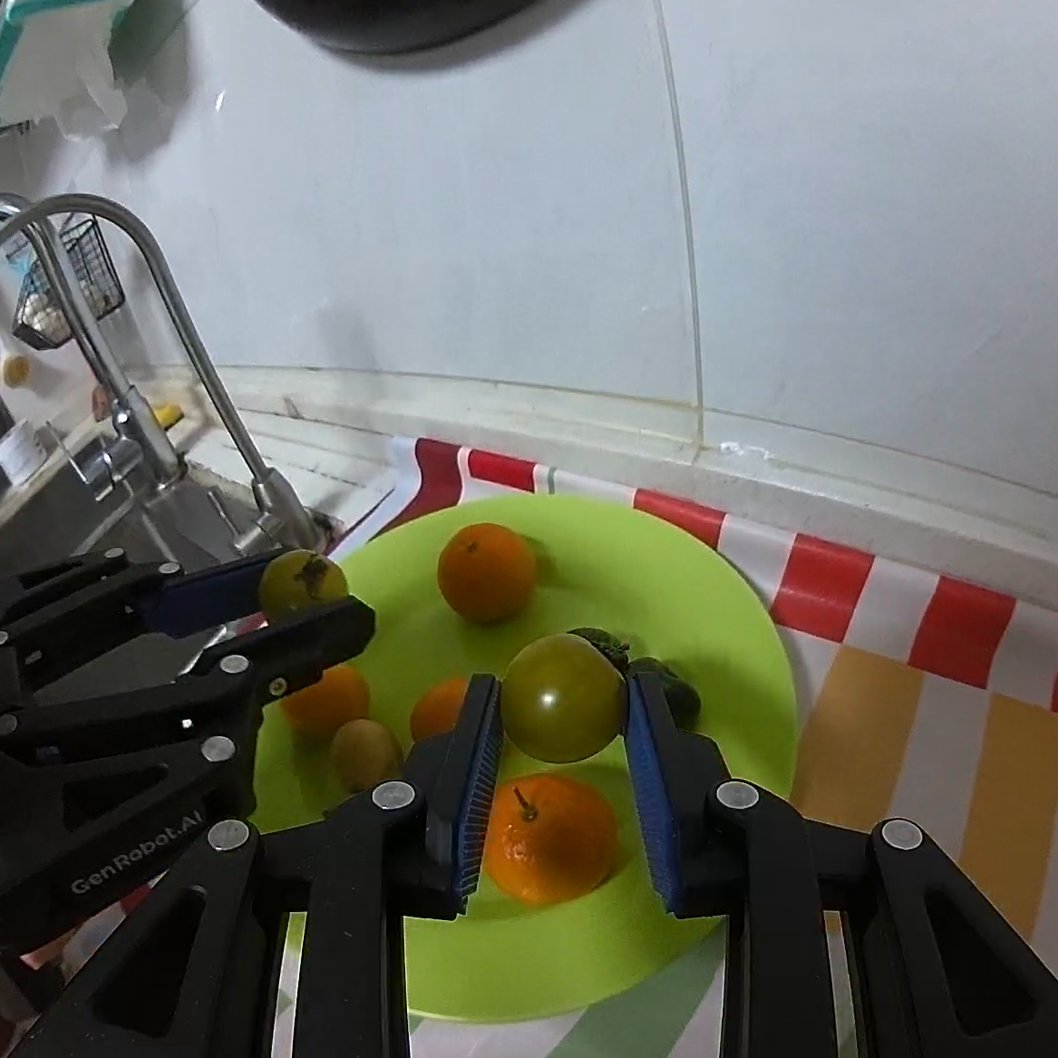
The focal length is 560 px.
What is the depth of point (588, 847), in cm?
13.3
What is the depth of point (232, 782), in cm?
8.7
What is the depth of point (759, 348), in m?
0.19
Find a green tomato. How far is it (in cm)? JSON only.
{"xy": [562, 699], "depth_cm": 10.7}
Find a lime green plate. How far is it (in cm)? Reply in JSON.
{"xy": [617, 567], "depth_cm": 22.9}
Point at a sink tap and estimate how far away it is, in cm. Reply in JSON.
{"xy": [139, 441], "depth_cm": 40.7}
